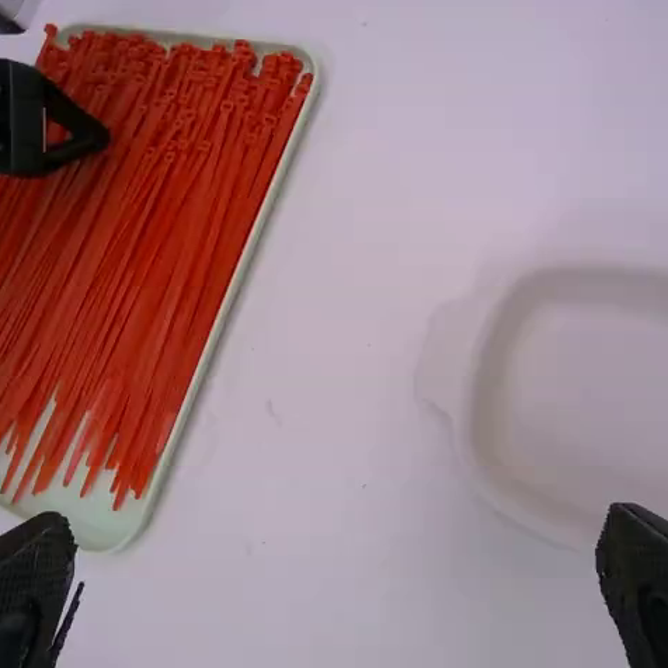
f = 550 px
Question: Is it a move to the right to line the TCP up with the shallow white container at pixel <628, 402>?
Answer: yes

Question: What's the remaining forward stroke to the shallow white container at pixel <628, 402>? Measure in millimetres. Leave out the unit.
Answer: 177

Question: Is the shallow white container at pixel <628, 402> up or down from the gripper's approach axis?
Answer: down

